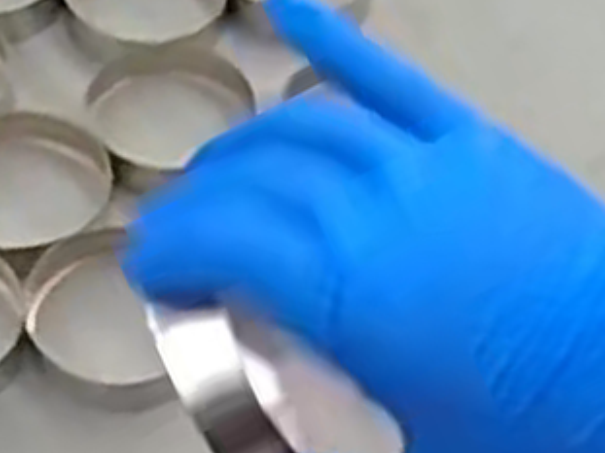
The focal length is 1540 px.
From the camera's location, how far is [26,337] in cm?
51.9

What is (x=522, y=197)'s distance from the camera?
0.359 m

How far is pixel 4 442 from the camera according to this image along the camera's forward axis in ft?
1.651

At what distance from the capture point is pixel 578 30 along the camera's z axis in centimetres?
65.3

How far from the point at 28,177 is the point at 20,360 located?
0.242 ft

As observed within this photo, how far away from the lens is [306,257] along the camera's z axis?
1.150 ft

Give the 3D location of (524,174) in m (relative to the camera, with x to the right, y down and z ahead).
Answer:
(0.052, -0.012, 0.364)

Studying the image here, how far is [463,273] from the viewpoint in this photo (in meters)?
0.347

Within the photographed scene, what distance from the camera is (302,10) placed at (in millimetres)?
394

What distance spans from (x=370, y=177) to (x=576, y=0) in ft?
1.076

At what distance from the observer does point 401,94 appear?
1.251 ft

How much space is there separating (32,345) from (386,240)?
0.207m

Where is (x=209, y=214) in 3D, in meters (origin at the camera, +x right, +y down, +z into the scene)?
(-0.022, -0.003, 0.367)

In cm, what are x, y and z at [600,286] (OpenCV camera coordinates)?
(6.6, 1.3, 34.5)

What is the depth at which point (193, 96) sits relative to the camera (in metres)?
0.597
